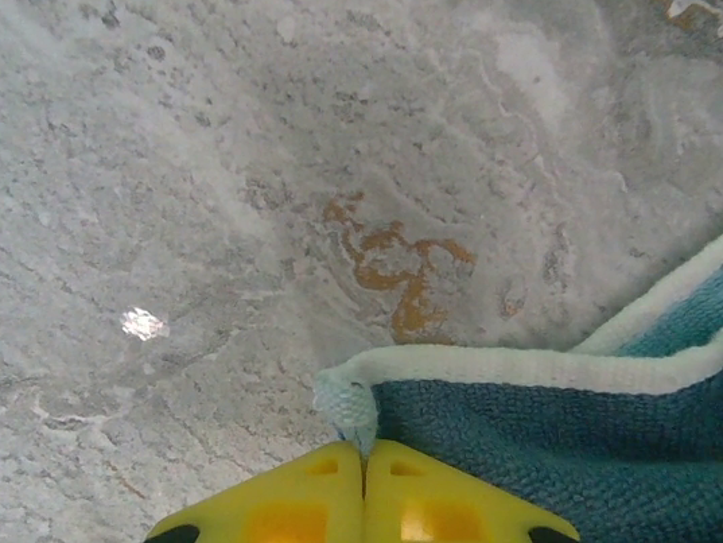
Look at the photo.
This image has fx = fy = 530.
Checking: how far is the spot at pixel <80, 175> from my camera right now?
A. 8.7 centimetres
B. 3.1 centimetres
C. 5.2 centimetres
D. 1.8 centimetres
A
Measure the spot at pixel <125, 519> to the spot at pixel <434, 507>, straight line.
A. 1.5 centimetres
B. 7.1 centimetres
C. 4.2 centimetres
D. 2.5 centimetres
B
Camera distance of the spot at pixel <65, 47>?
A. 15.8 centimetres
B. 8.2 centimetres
B
